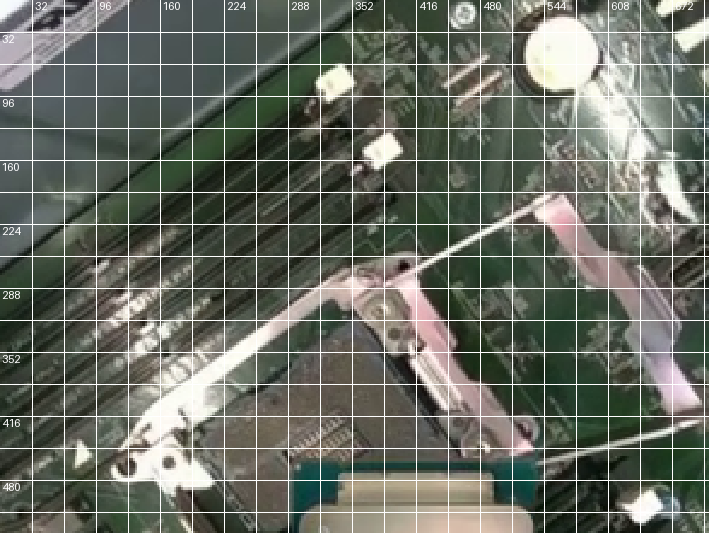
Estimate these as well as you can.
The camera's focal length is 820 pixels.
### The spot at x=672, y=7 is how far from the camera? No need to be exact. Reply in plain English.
From the lens, the spot at x=672, y=7 is about 24 cm away.

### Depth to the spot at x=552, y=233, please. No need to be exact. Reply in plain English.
Looking through the camera, the spot at x=552, y=233 is about 23 cm away.

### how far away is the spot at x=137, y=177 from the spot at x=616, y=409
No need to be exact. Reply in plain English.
The distance from the spot at x=616, y=409 to the spot at x=137, y=177 is 15 cm.

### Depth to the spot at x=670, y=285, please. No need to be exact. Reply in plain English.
Measured from the camera, the spot at x=670, y=285 is 23 cm away.

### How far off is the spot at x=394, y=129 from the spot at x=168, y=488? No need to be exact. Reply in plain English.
A straight line from the spot at x=168, y=488 to the spot at x=394, y=129 would be 12 cm long.

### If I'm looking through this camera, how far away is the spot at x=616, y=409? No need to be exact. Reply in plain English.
The spot at x=616, y=409 is at a depth of 23 cm.

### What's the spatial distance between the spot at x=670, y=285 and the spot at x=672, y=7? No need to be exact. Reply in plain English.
The distance of the spot at x=670, y=285 from the spot at x=672, y=7 is about 8 cm.

